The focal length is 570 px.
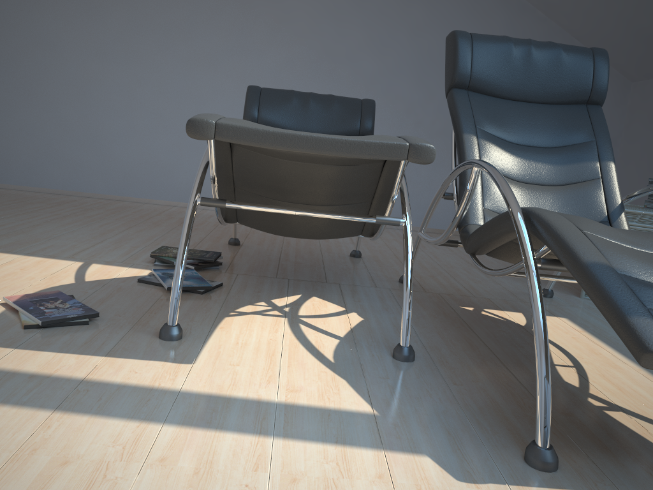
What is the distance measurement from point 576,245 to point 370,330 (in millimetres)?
931

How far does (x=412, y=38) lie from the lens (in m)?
4.82

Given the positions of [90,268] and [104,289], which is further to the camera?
[90,268]

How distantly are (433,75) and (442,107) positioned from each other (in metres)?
0.28

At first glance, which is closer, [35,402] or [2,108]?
[35,402]

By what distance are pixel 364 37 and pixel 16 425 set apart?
430 centimetres

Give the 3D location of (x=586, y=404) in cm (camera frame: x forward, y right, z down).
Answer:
(166, 76, 47)

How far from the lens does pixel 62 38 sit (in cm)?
471

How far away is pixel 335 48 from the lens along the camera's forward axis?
15.8 ft

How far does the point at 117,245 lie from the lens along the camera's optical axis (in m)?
3.10

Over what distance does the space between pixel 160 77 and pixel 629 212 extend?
12.2ft

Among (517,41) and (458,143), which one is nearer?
(458,143)

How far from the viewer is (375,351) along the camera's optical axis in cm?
190

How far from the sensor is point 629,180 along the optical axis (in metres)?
4.86

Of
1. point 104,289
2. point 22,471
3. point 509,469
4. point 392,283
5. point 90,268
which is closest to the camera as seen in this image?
point 22,471

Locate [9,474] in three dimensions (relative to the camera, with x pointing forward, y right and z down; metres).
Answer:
(1.04, -0.58, 0.42)

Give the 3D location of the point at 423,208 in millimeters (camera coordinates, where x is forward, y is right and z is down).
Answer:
(5083, 874, -324)

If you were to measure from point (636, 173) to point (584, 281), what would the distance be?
4.10 metres

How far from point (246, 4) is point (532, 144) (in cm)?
316

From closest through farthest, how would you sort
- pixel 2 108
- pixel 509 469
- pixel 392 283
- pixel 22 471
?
1. pixel 22 471
2. pixel 509 469
3. pixel 392 283
4. pixel 2 108

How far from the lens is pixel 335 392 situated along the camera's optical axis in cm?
155

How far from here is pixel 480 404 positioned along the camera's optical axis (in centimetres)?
157

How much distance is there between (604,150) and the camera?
243 cm
